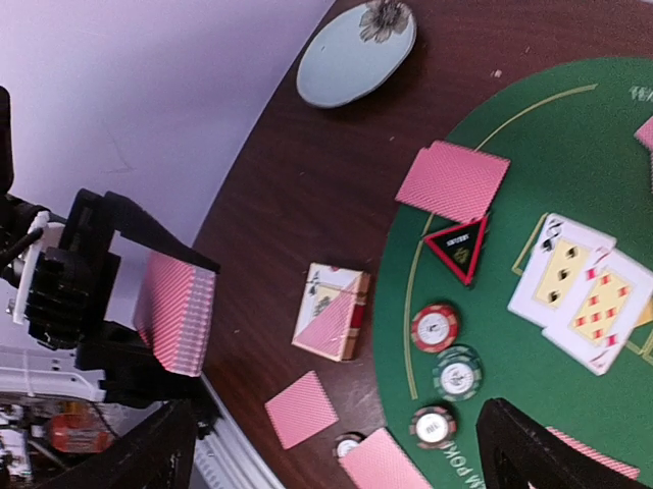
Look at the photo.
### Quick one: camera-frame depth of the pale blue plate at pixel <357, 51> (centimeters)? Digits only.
44.3

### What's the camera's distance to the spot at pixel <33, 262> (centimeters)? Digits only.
10.0

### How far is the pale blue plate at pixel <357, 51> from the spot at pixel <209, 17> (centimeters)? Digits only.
25.2

